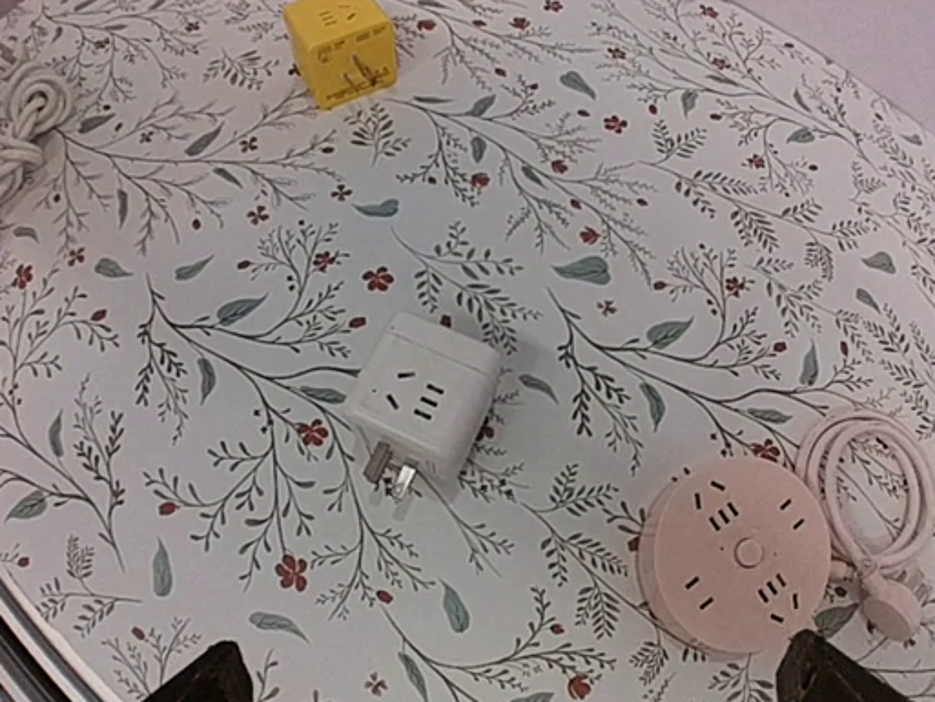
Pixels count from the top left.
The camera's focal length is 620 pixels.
Q1. Keeping the white cube adapter where it is, which way must the round pink socket board seen at (735, 566) be moved to reach it, right or left? Format: JSON
A1. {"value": "left"}

Q2. Would a 90 millimeters forward shift leave the gripper's fingertips short of the white cube adapter? Format: JSON
A2. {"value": true}

Q3. which way does the round pink socket board seen at (735, 566) move in the image to get to the white cube adapter, up or down? Format: JSON
A3. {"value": "up"}

